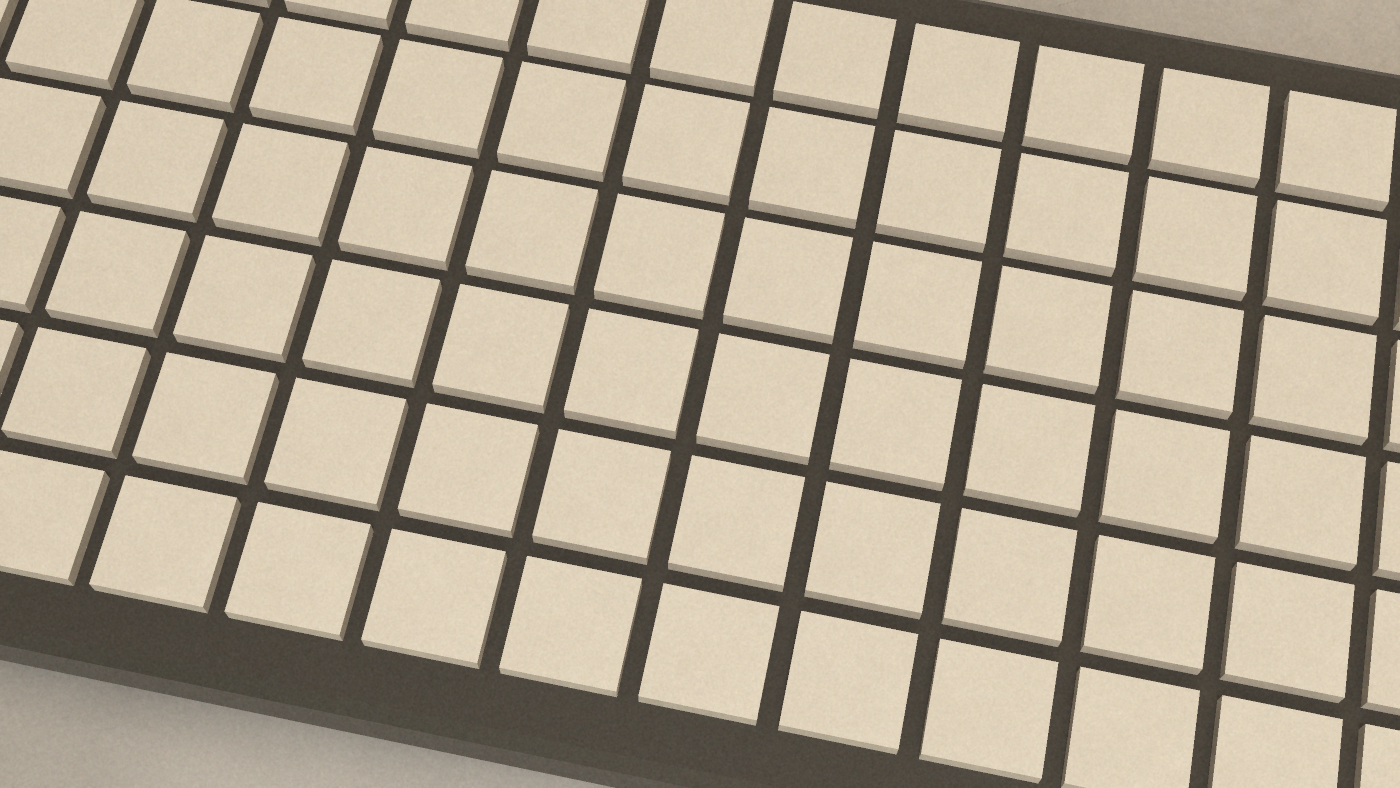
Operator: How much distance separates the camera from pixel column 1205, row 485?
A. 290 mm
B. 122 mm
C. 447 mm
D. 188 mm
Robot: A
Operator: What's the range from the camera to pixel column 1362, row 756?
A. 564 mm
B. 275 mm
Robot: B
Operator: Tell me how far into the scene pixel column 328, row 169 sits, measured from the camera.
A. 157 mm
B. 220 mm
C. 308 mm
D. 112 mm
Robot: C
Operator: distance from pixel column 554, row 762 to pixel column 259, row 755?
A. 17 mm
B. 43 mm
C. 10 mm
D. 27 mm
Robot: B
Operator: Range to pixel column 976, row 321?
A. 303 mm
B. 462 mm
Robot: A
